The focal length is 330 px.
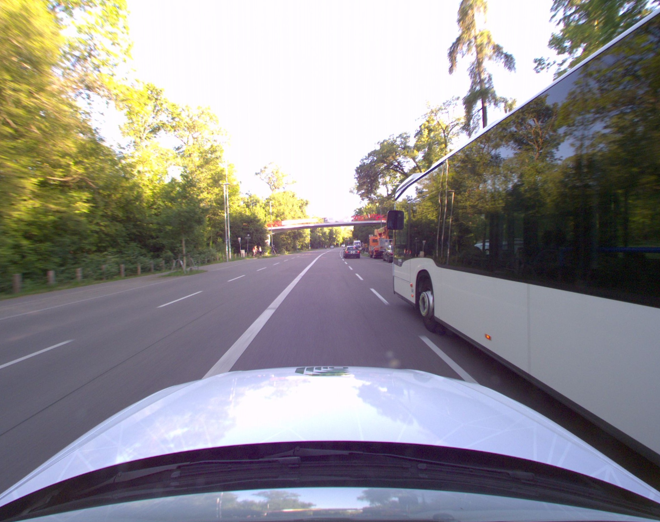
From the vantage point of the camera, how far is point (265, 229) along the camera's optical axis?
57366 mm

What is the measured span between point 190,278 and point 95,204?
9.95 meters

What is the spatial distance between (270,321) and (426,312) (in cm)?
308

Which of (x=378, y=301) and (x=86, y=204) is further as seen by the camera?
(x=86, y=204)

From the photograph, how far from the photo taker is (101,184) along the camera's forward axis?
59.8ft

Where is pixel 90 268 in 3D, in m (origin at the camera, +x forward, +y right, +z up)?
(16.94, -12.82, -0.35)

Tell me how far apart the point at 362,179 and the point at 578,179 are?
1489 inches

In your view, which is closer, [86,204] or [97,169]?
[86,204]

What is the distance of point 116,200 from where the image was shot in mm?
21274

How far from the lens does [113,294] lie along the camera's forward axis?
10792mm

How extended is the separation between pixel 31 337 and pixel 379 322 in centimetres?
631

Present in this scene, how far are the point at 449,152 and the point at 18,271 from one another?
689 inches

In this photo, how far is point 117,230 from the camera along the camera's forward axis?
21.5 m

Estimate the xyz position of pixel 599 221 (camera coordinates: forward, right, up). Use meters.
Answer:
(3.20, 2.58, 0.38)

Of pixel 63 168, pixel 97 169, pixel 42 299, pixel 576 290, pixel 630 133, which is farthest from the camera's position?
pixel 97 169

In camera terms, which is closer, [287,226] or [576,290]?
[576,290]

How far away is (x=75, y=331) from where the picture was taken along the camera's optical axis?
6030mm

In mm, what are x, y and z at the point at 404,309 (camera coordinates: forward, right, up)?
(7720, 1724, -1083)

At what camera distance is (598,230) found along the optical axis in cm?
326

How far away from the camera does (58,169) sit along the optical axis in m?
15.3

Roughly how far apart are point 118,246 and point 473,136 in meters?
23.3

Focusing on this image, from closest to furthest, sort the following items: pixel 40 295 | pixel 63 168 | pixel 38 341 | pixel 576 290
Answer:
pixel 576 290
pixel 38 341
pixel 40 295
pixel 63 168

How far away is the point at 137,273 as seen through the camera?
66.6ft
